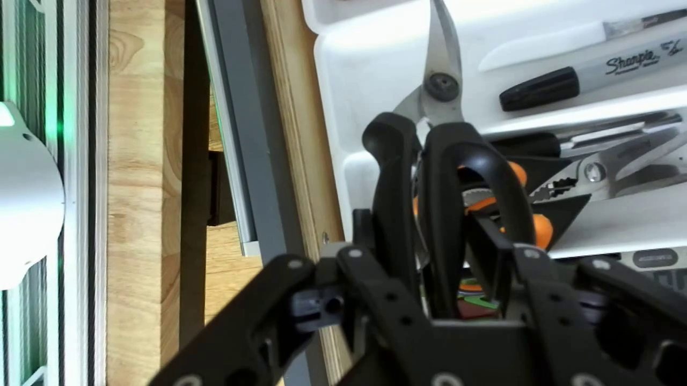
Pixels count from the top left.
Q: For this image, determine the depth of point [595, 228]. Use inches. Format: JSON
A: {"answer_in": 11.1}
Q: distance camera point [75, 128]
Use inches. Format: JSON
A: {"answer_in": 14.6}
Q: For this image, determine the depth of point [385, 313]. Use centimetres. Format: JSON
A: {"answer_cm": 9.1}
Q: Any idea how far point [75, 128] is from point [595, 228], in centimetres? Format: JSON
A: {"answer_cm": 44.9}
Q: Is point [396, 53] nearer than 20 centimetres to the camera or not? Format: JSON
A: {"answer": false}
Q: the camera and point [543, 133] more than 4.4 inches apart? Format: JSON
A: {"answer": true}
